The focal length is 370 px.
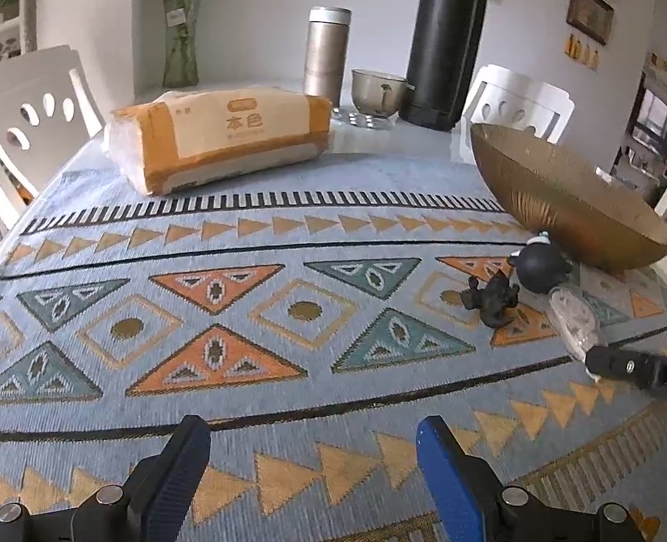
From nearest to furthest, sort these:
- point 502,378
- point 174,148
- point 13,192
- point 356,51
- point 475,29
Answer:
point 502,378
point 174,148
point 13,192
point 475,29
point 356,51

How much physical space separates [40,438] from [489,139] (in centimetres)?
48.3

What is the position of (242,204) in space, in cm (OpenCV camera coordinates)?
(-7.2, -5.5, 29.1)

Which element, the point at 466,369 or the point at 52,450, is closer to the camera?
the point at 52,450

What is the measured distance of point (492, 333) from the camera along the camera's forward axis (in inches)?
8.31

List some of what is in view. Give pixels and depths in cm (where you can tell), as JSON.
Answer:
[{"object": "tissue pack", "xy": [217, 139], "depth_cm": 29.1}, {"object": "dispenser", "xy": [577, 320], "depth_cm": 21.5}, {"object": "tall black thermos", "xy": [444, 36], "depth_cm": 52.2}, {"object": "vase", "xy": [181, 36], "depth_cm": 71.2}, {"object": "silver flask", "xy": [327, 54], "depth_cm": 54.4}, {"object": "small glass cup", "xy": [377, 90]}]

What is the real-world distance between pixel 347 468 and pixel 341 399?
3.4cm

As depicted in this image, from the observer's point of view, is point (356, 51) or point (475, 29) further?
point (356, 51)

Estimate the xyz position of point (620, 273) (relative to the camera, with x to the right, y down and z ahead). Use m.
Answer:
(0.320, -0.011, 0.324)

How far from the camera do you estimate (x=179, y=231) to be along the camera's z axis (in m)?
0.251

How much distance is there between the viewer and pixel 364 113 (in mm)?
624

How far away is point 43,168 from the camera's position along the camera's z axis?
1.520ft

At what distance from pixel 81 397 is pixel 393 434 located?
0.472ft

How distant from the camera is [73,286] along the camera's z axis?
191mm

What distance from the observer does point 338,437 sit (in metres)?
0.144

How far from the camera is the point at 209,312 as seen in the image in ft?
0.625

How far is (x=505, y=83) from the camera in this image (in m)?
0.821

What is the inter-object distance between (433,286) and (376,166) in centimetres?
20.7
